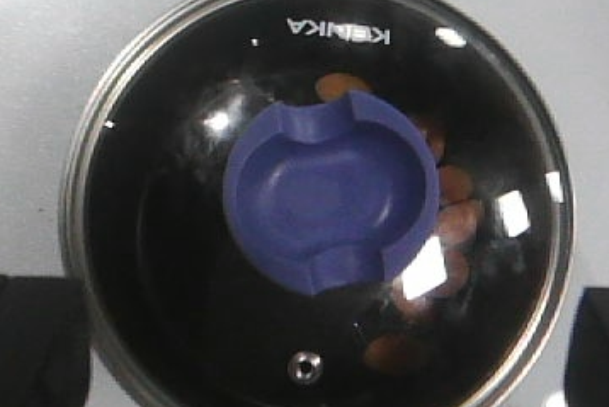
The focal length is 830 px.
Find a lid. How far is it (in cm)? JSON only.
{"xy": [315, 218], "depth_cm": 23.7}
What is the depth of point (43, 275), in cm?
35.5
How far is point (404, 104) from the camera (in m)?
0.28
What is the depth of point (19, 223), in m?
0.36
